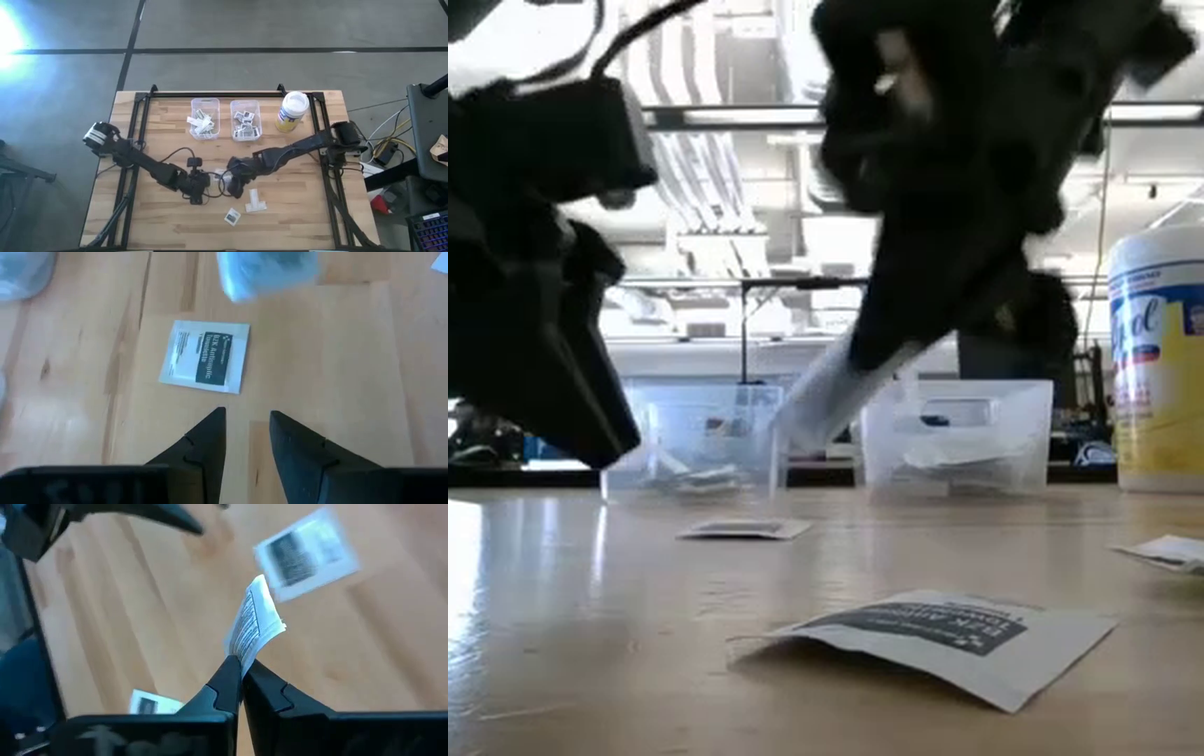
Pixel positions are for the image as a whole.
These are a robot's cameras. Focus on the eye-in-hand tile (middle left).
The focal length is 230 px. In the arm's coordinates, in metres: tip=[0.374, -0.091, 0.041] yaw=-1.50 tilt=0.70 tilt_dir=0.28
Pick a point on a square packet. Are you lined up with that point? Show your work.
Square packet: at (205, 357)
Where the gripper would land if lowered straight down: (251, 428)
Error right in the image ≈ -0.030 m
Error up in the image ≈ 0.048 m
Image right, in the arm's axes = (cos(yaw), sin(yaw)) = (cos(-1.50), sin(-1.50)) = (0.071, -0.997)
Image up, in the arm's axes = (-sin(yaw), cos(yaw)) = (0.997, 0.071)
Move = error right × image right + error up × image up = -0.030 × (0.071, -0.997) + 0.048 × (0.997, 0.071) = (0.046, 0.033) m
Target = tip + move = (0.374, -0.091) + (0.046, 0.033) = (0.420, -0.058) m
Distance to move = √(0.046² + 0.033²) = 0.057 m
Lined up (within 0.02 m)? 0.057 ≥ 0.02, so no
